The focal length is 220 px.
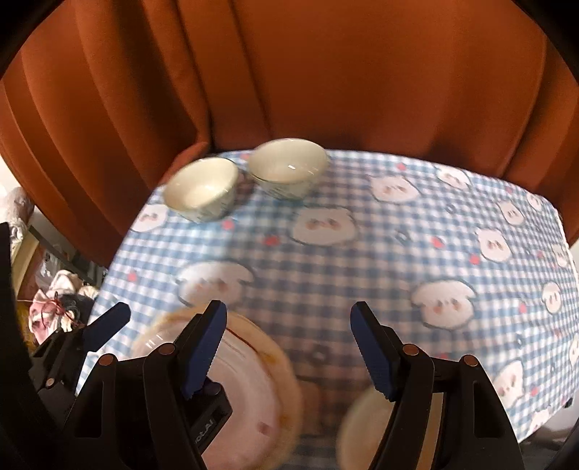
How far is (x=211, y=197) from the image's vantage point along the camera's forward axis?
0.368m

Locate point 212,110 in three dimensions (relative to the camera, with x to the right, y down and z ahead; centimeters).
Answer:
(-14.8, -27.1, 36.0)

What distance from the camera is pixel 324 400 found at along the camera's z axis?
201 mm

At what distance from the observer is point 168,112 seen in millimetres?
411

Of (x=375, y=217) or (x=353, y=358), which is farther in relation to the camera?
(x=375, y=217)

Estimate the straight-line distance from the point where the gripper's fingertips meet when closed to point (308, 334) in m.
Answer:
0.136

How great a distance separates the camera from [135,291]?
294 millimetres

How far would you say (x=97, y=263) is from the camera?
3.193 feet

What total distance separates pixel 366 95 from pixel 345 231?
0.262 metres

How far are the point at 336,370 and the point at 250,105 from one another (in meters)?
0.453

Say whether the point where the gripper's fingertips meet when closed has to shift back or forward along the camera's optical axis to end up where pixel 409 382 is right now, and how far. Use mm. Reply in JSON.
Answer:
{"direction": "back", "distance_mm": 72}

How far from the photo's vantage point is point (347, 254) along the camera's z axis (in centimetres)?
30.2

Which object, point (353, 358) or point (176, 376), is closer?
point (176, 376)

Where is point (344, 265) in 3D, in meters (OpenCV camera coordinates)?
(0.076, 0.024, 0.292)

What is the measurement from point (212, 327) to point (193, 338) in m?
0.014

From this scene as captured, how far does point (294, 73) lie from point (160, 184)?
369mm

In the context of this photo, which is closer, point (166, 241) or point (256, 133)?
point (166, 241)

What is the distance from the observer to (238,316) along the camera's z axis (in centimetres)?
22.5

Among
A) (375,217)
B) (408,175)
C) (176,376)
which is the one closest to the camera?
(176,376)

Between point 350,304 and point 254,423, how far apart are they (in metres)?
0.176

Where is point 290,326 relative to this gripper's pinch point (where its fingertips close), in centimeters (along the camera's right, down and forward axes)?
(0.2, 5.7, 12.5)

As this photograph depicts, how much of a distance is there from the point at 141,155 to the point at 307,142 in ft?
1.300

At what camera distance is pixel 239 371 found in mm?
192

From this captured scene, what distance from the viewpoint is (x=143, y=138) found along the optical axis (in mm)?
396

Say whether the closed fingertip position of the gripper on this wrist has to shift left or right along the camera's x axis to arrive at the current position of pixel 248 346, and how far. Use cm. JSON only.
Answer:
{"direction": "left", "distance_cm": 3.8}

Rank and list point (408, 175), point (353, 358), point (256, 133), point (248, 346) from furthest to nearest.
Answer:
point (256, 133), point (408, 175), point (353, 358), point (248, 346)

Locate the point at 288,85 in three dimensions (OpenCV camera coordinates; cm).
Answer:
(0.1, -29.4, 32.6)
